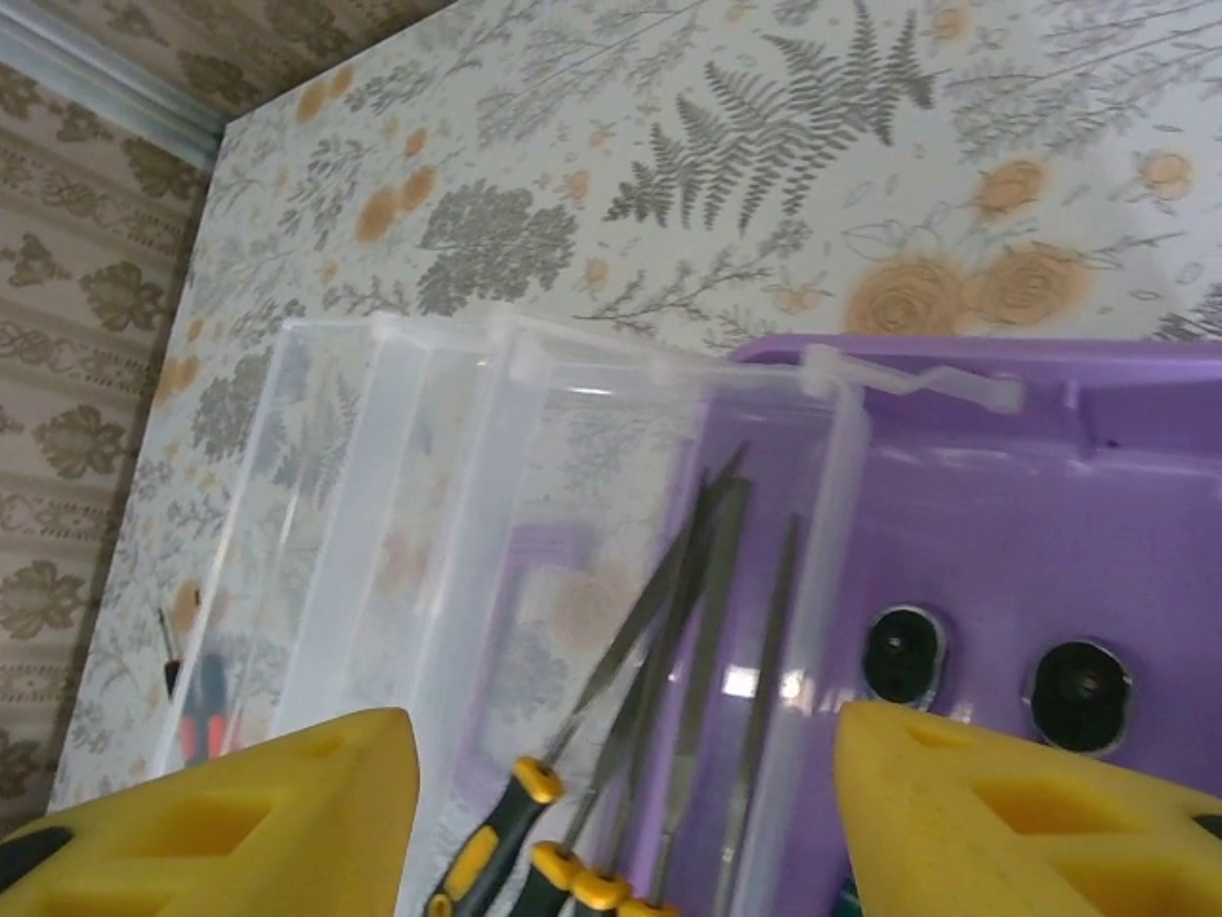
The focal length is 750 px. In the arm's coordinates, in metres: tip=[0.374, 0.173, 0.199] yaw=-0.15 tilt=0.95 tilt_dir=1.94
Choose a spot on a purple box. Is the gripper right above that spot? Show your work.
Purple box: at (1070, 497)
Spot straight below the gripper: (953, 727)
Gap right in the picture ≈ 0.046 m
Gap up in the picture ≈ 0.066 m
Picture right, in the arm's axes = (cos(yaw), sin(yaw)) = (cos(-0.15), sin(-0.15)) = (0.989, -0.149)
Picture up, in the arm's axes = (-sin(yaw), cos(yaw)) = (0.149, 0.989)
Move = gap right × picture right + gap up × picture up = 0.046 × (0.989, -0.149) + 0.066 × (0.149, 0.989) = (0.055, 0.058) m
New position = tip + move = (0.374, 0.173) + (0.055, 0.058) = (0.429, 0.231) m
Length of the move = √(0.055² + 0.058²) = 0.080 m
Lined up (within 0.02 m)? 0.080 ≥ 0.02, so no
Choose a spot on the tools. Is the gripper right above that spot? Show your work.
Tools: at (667, 633)
Spot straight below the gripper: (953, 727)
Gap right in the picture ≈ -0.055 m
Gap up in the picture ≈ 0.026 m
Picture right, in the arm's axes = (cos(yaw), sin(yaw)) = (cos(-0.15), sin(-0.15)) = (0.989, -0.149)
Picture up, in the arm's axes = (-sin(yaw), cos(yaw)) = (0.149, 0.989)
Move = gap right × picture right + gap up × picture up = -0.055 × (0.989, -0.149) + 0.026 × (0.149, 0.989) = (-0.051, 0.034) m
New position = tip + move = (0.374, 0.173) + (-0.051, 0.034) = (0.323, 0.207) m
Length of the move = √((-0.051)² + 0.034²) = 0.061 m
Lined up (within 0.02 m)? 0.061 ≥ 0.02, so no
